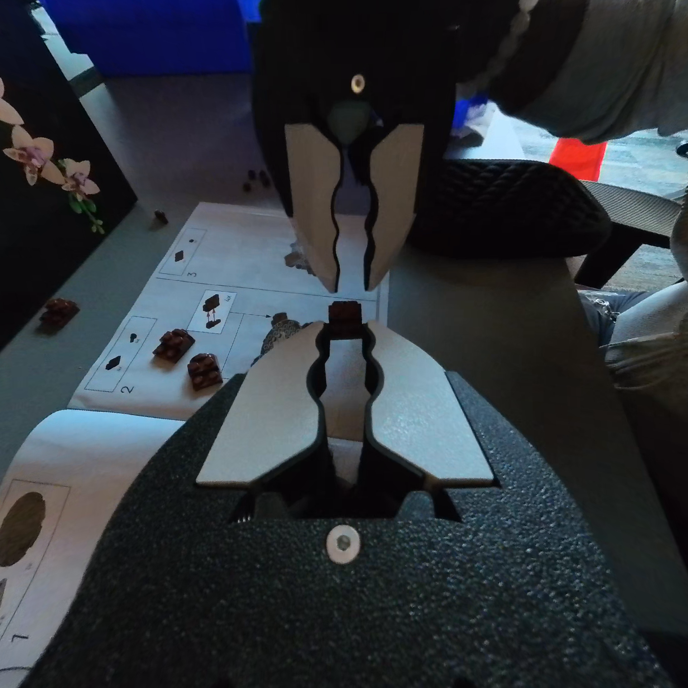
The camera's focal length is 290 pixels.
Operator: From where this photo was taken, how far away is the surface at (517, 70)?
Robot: 7.5 in
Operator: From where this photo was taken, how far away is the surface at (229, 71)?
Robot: 17.1 in
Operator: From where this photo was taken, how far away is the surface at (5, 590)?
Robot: 4.7 in
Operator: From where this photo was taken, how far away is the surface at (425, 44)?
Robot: 4.8 in
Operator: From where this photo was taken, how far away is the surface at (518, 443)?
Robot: 2.8 in
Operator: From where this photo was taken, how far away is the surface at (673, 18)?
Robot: 7.5 in
